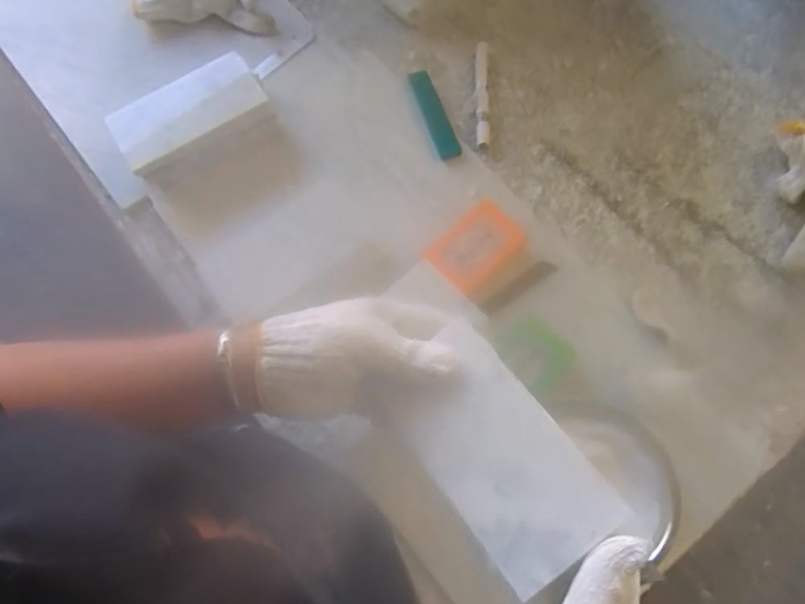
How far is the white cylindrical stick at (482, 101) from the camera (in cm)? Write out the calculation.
Opposite edges: (480, 41), (483, 150)
True size ≈ 12.0 cm
Apparent size = √((483 - 480)² + (150 - 41)²) = 109 px
Focal length ≈ 550 px
Distance = focal length · true size / apparent size = 550 · 12.0 / 109 = 60.6 cm
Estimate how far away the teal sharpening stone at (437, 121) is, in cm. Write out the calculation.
Opposite edges: (415, 71), (452, 158)
True size ≈ 10.3 cm
Apparent size = √((452 - 415)² + (158 - 71)²) = 95 px
Distance = focal length · true size / apparent size = 550 · 10.3 / 95 = 59.6 cm
